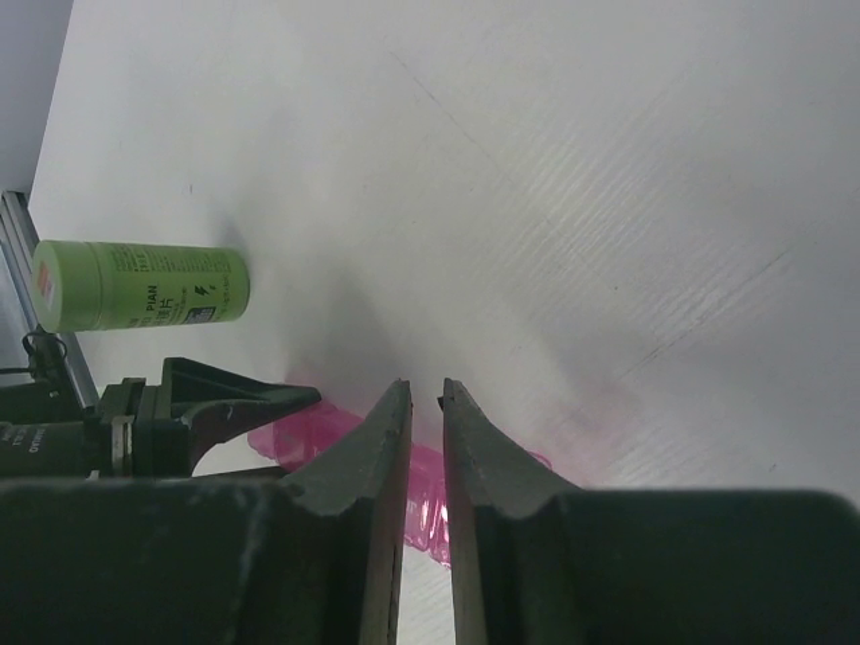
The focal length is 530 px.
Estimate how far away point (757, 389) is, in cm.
16.6
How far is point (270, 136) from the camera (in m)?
0.32
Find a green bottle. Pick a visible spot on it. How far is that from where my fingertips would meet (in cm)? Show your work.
Where the fingertips would meet: pixel (426, 391), depth ≈ 14.9 cm
Green bottle: pixel (90, 285), depth ≈ 27.1 cm
Forward = object depth − fingertip depth = 27.1 − 14.9 = 12.2 cm
Right of the fingertips ≈ -17.6 cm
Down from the fingertips ≈ -4.0 cm
Straight-line distance = √(forward² + right² + down²) = √(12.2² + (-17.6)² + (-4.0)²) = 21.8 cm
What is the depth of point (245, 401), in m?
0.24
